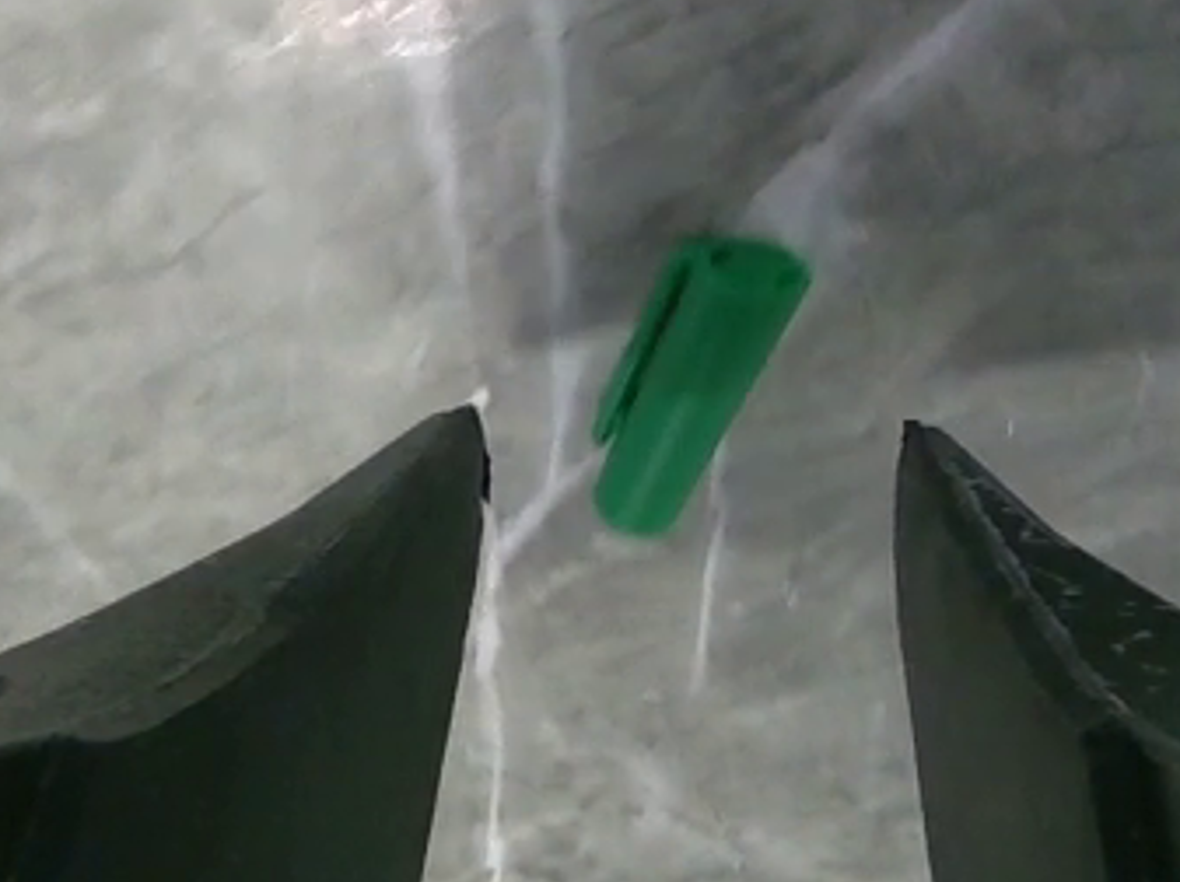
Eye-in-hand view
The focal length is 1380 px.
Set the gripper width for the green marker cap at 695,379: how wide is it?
approx. 1.4 centimeters

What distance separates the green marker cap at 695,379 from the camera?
approx. 15.5 centimeters

